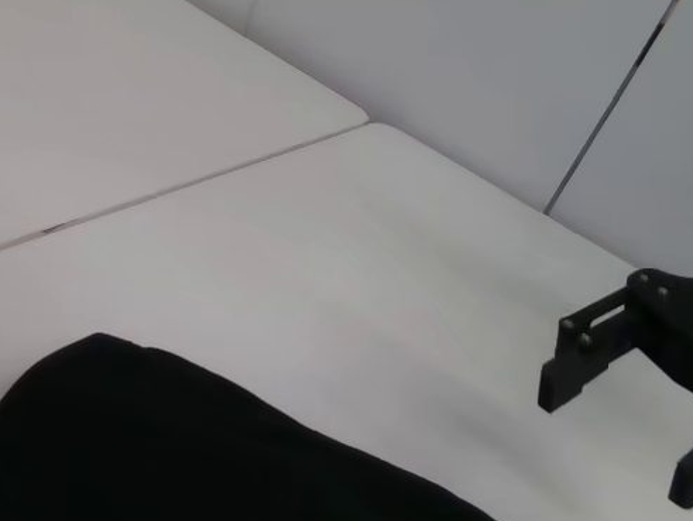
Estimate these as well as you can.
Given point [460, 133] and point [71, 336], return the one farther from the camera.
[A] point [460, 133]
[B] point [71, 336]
A
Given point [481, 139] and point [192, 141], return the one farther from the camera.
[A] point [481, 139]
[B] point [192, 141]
A
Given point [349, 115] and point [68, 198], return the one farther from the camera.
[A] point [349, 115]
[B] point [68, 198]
A
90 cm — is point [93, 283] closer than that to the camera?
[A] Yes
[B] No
A
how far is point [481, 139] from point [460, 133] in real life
2.2 cm.
